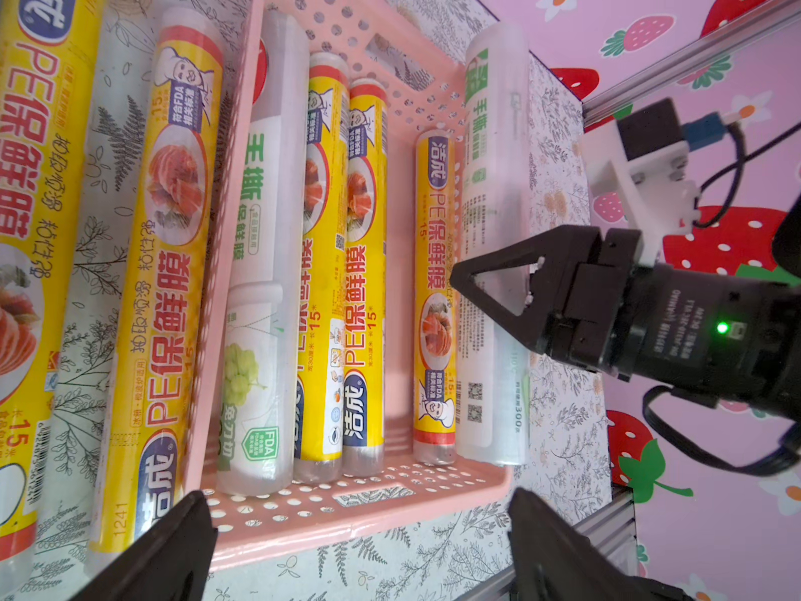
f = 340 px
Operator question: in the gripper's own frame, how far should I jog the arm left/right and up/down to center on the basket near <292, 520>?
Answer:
left 1.6 inches, down 3.6 inches
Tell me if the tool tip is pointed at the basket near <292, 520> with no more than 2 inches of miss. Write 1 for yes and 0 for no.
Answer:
0
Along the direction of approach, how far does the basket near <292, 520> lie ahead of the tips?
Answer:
2.1 inches
